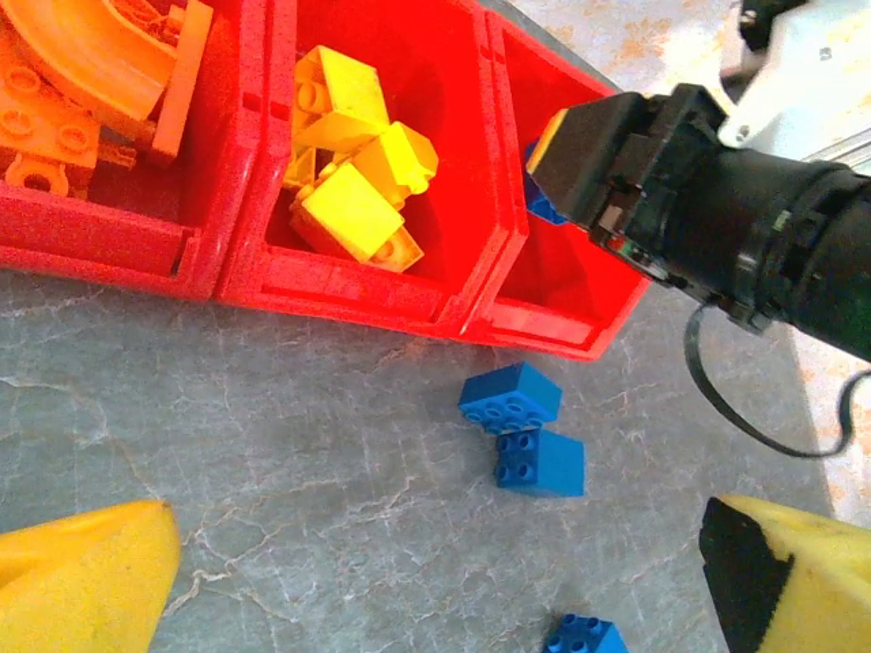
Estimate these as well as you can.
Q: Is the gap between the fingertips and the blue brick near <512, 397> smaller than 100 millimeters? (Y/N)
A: N
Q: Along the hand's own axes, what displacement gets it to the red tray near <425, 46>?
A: left by 7 millimeters / up by 84 millimeters / forward by 271 millimeters
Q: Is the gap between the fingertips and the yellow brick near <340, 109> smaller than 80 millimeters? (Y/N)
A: N
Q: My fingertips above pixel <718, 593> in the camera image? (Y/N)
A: Y
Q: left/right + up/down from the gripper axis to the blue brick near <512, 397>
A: right by 39 millimeters / down by 81 millimeters
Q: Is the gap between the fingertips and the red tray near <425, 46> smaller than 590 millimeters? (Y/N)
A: Y
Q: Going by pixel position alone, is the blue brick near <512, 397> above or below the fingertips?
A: above
